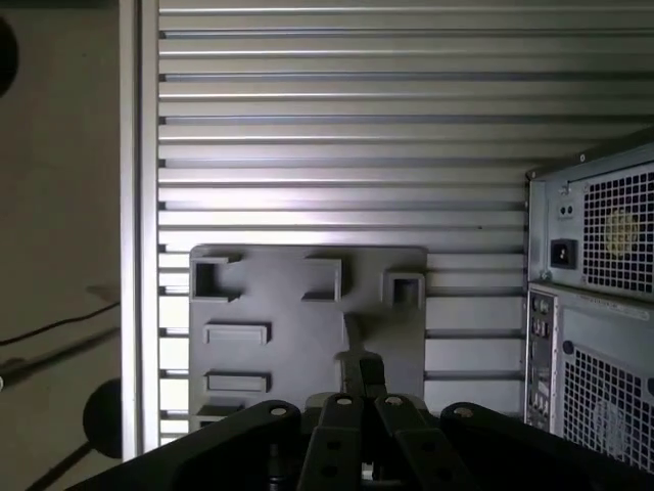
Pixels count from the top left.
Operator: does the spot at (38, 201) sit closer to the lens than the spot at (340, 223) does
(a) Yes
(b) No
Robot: (b) No
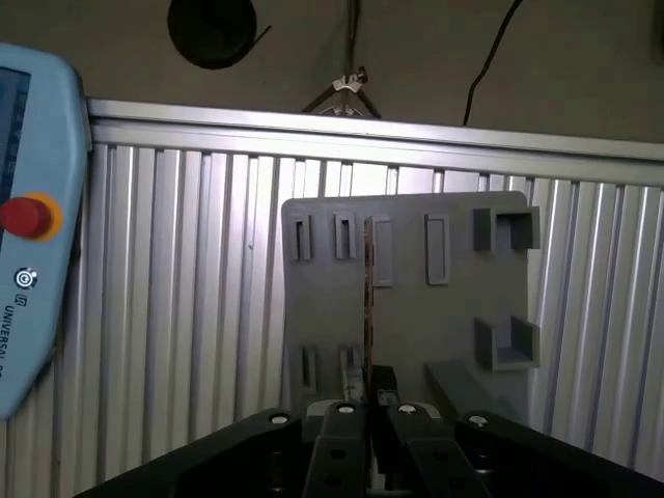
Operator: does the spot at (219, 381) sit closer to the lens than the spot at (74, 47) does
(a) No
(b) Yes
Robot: (b) Yes
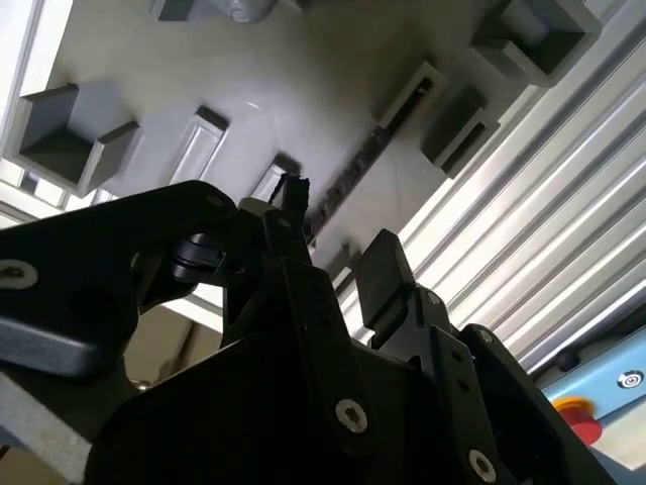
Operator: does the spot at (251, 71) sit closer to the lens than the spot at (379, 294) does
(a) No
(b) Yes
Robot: (a) No
